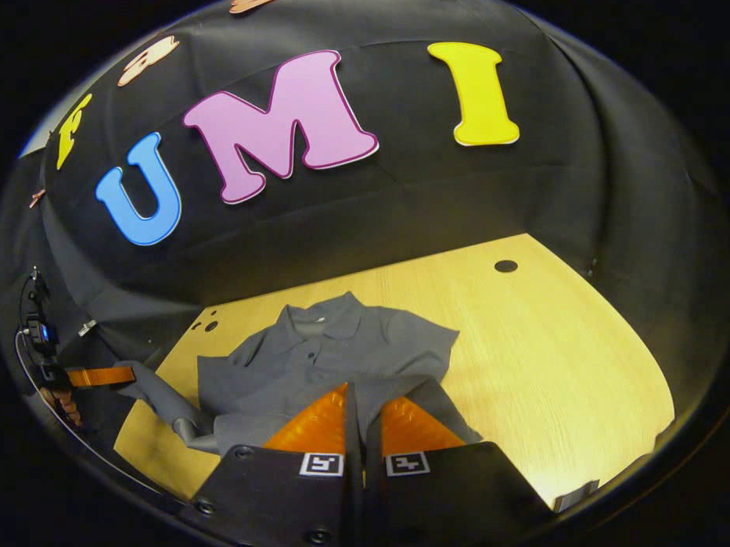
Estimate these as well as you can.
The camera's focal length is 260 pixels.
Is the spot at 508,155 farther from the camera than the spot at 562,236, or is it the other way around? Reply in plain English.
The spot at 562,236 is farther.

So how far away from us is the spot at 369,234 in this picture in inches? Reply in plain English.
It's roughly 23.3 in from the lens.

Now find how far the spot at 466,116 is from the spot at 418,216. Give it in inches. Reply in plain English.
Best guess: 11.4 in.

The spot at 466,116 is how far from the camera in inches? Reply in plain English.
Roughly 15.0 in.

